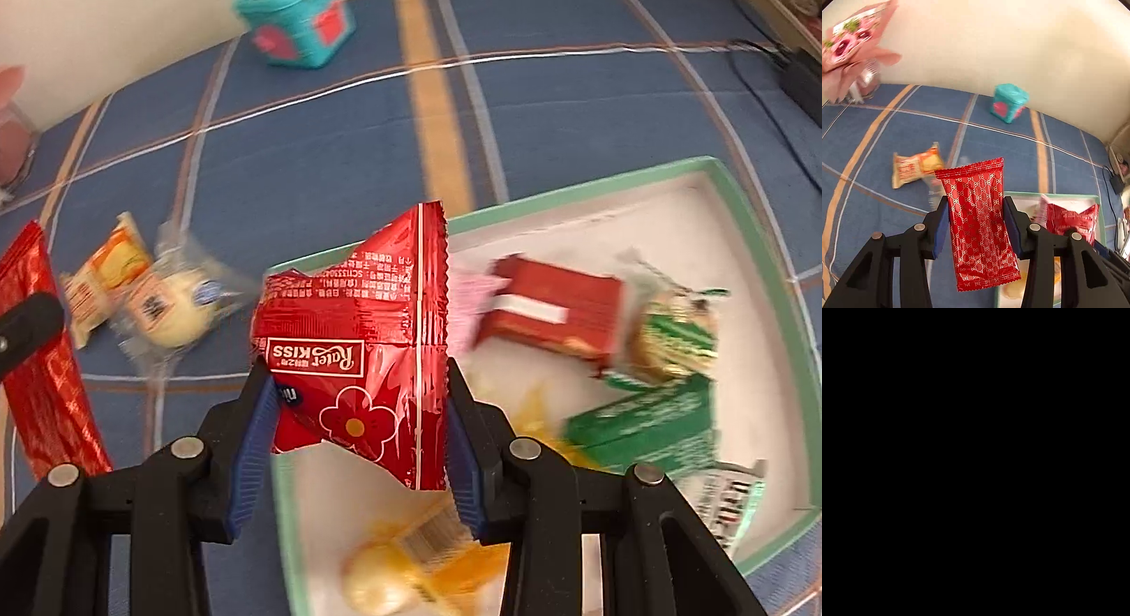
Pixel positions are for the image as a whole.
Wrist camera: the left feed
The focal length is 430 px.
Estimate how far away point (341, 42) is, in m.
0.372
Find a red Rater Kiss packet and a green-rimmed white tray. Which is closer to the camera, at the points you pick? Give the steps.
Red Rater Kiss packet: at (367, 341), depth ~ 10.4 cm
Green-rimmed white tray: at (680, 219), depth ~ 20.7 cm
Compare the depths: 10.4 < 20.7
Closer: red Rater Kiss packet
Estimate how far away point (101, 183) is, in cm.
38.9
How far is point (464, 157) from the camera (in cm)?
27.3
